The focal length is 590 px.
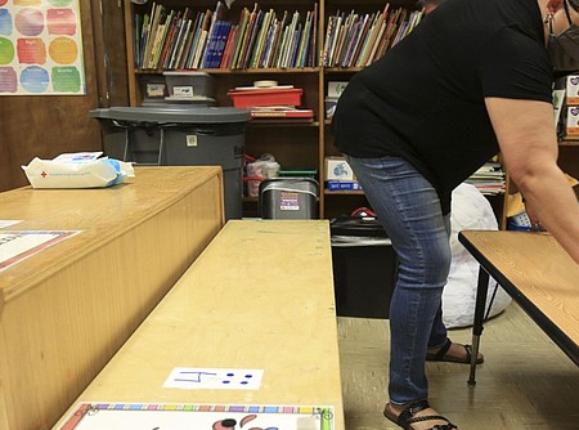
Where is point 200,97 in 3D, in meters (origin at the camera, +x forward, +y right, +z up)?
(2.93, -0.45, 0.59)

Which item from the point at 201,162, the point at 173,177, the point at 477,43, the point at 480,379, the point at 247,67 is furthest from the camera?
the point at 247,67

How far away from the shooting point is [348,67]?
3.02 meters

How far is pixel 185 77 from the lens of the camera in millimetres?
2899

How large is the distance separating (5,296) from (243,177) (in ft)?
7.87

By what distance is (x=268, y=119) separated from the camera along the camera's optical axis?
2.95m

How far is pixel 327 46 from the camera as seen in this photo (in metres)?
3.00

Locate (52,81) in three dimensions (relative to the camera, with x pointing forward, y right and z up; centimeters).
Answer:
(258, -107, 60)

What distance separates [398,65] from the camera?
5.25ft

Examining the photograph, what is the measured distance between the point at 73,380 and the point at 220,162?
180 centimetres

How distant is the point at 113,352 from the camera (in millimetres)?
1007

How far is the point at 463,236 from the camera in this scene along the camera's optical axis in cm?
193

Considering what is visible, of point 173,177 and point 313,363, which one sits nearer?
point 313,363

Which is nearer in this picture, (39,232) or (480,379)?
(39,232)

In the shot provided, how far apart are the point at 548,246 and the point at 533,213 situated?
7.9 inches

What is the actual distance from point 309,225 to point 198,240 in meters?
0.48

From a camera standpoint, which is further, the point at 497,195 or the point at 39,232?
the point at 497,195

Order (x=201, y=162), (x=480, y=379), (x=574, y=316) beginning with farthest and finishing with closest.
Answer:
(x=201, y=162), (x=480, y=379), (x=574, y=316)

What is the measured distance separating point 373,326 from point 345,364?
43cm

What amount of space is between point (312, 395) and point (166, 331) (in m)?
0.35

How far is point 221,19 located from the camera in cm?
300

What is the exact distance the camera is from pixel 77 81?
2.60 m

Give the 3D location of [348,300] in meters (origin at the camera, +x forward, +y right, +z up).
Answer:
(2.68, 0.26, -0.38)
